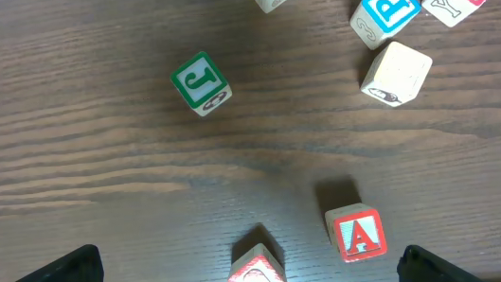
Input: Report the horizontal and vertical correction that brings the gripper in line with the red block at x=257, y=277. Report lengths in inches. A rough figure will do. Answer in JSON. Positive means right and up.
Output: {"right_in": 0, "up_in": -3}
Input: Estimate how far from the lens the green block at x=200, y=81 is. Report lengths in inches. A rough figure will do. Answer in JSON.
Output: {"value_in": 8}
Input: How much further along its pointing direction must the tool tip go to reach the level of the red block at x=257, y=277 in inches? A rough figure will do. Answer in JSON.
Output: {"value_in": 3}
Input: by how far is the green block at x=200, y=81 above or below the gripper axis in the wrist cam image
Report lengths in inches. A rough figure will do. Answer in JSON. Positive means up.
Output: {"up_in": 1}
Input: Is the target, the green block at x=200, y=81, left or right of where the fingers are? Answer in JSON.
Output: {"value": "left"}
